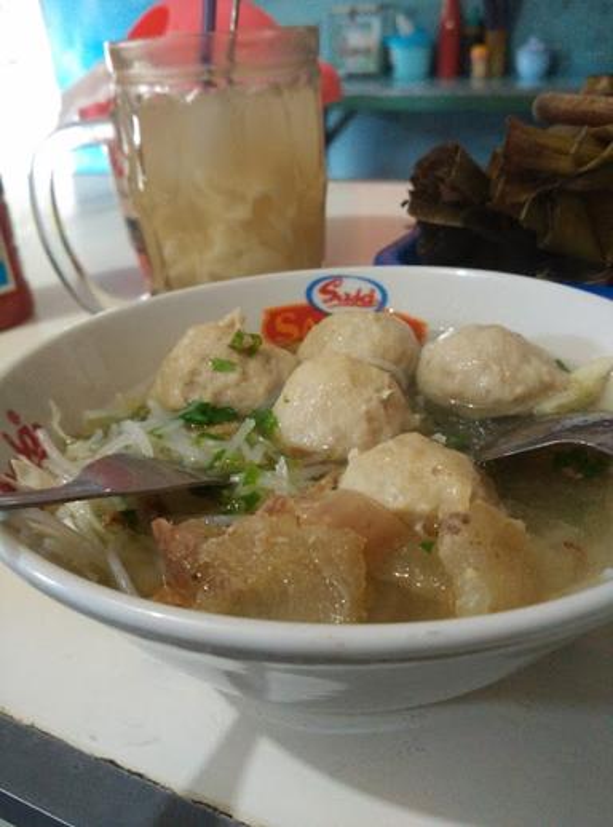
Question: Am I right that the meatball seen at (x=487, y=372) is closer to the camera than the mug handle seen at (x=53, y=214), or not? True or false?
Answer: true

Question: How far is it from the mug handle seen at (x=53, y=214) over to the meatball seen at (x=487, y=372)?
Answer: Between the mug handle seen at (x=53, y=214) and the meatball seen at (x=487, y=372), the distance is 219 mm.

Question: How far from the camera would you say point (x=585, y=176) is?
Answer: The camera is separated from point (x=585, y=176) by 473 mm.

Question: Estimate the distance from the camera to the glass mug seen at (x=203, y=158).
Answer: The camera sees the glass mug seen at (x=203, y=158) at a depth of 460 mm.

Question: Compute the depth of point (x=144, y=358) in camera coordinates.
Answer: The scene depth at point (x=144, y=358) is 402 mm.

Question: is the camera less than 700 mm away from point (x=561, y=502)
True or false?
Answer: true

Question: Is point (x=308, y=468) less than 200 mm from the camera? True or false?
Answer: false

